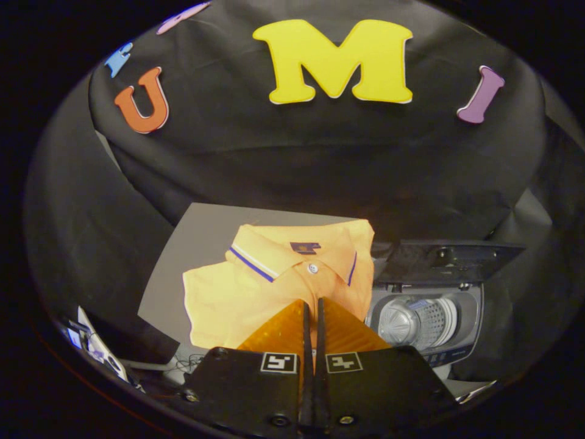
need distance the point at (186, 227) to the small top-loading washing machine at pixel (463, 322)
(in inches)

Around 27.1 inches.

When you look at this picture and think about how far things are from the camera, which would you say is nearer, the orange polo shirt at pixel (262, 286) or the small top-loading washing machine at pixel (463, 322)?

The orange polo shirt, by the look of it.

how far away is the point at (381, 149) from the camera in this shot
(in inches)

About 20.0 inches from the camera.

